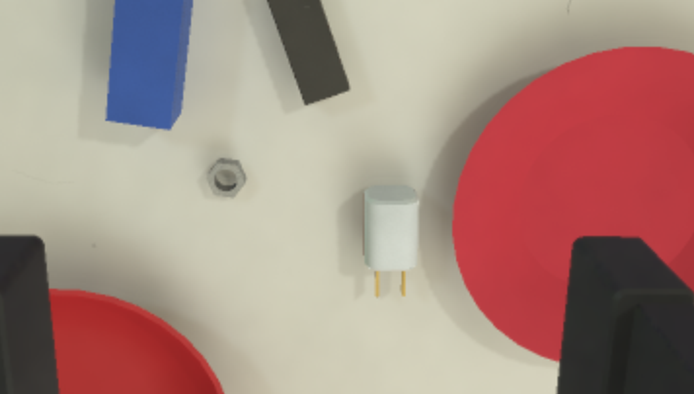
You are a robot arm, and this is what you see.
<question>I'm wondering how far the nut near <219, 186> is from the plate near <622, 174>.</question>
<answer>~190 millimetres</answer>
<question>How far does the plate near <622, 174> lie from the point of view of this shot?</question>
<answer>~410 millimetres</answer>
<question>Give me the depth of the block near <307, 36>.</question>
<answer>~372 millimetres</answer>
